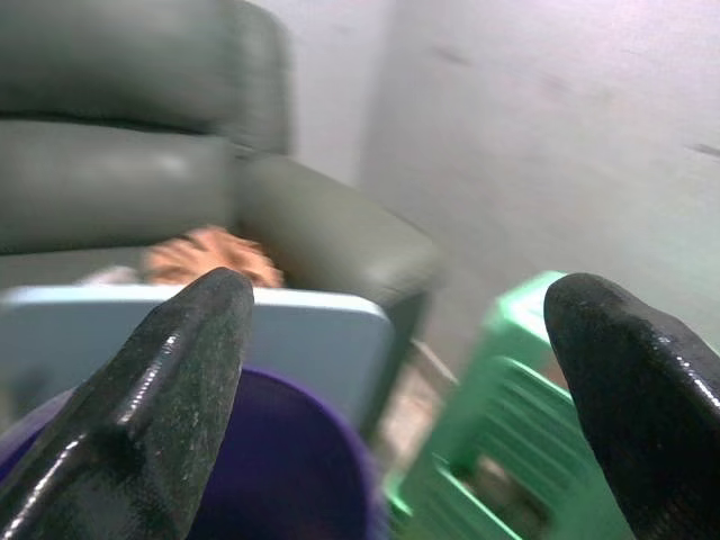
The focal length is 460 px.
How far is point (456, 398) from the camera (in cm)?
74.1
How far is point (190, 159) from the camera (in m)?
0.951
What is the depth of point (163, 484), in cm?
6.2
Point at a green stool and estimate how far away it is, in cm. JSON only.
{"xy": [525, 471], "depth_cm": 68.2}
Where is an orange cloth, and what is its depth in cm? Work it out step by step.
Pixel: (176, 261)
Edge pixels: (145, 254), (268, 257)
Span in the image = √((268 − 145)² + (257 − 254)²) = 123 px
Actual span ≈ 22.1 cm
Depth = focal length × actual span / span in the image = 460 × 22.1 / 123 = 82.7 cm
